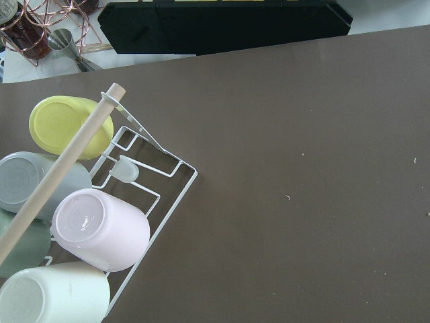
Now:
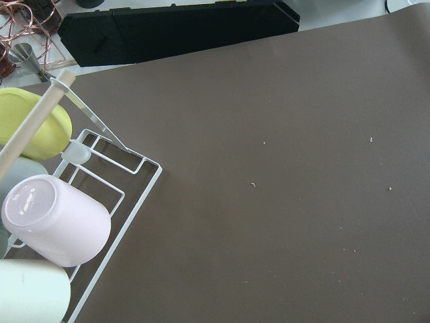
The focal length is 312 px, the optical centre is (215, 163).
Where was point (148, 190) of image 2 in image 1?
[182, 194]
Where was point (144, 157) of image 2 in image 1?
[181, 161]
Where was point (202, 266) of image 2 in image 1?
[232, 273]
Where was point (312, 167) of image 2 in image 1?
[350, 184]
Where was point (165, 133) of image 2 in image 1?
[202, 136]
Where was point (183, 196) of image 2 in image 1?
[216, 203]
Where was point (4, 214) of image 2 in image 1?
[54, 227]
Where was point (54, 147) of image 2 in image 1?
[95, 150]
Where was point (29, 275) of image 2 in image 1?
[76, 283]
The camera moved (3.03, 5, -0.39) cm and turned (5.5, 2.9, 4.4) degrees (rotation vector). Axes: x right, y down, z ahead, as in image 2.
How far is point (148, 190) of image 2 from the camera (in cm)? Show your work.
Same point in image 1: (182, 194)
Lens distortion: small
With the camera's turn undone = (182, 194) rotated by (-5.5, -2.9, -4.4) degrees = (169, 228)
Shift in y = 228 − 190 = 38 px
Pixels from centre = 228 − 163 = 65 px
Depth = (focal length × move down − pixels from centre × move ahead) / shift = (312 × 5 − 65 × (-0.39)) / 38 = (1560 − (-25.35)) / 38 = 1585.35 / 38 = 41.7 cm
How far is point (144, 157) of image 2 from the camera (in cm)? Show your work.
Same point in image 1: (181, 161)
Lens distortion: small
With the camera's turn undone = (181, 161) rotated by (-5.5, -2.9, -4.4) degrees = (166, 194)
Shift in y = 194 − 157 = 37 px
Pixels from centre = 194 − 163 = 31 px
Depth = (focal length × move down − pixels from centre × move ahead) / shift = (312 × 5 − 31 × (-0.39)) / 37 = (1560 − (-12.09)) / 37 = 1572.09 / 37 = 42.5 cm
